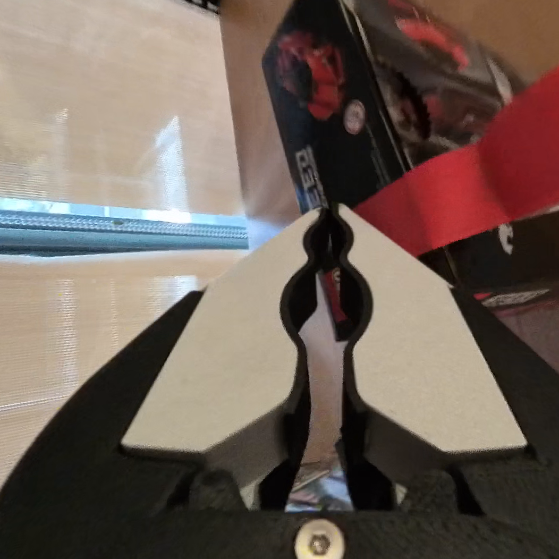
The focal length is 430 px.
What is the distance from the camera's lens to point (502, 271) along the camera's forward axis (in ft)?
0.454

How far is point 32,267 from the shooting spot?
1.754ft

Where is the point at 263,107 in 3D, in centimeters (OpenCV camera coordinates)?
(-1.9, -27.5, 66.3)

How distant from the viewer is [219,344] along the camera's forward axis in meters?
0.086

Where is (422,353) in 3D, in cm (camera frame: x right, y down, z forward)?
(2.7, 1.3, 7.8)

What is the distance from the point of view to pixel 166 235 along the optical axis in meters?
0.636

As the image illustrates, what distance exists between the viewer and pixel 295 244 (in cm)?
11.2

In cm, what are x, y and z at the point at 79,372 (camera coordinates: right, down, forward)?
(-22.4, 10.3, 54.1)

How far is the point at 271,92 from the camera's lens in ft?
0.628

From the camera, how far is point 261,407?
0.073 meters

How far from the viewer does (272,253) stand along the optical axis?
4.30 inches

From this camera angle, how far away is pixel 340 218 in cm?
12.2

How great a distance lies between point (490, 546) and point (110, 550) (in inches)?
1.76
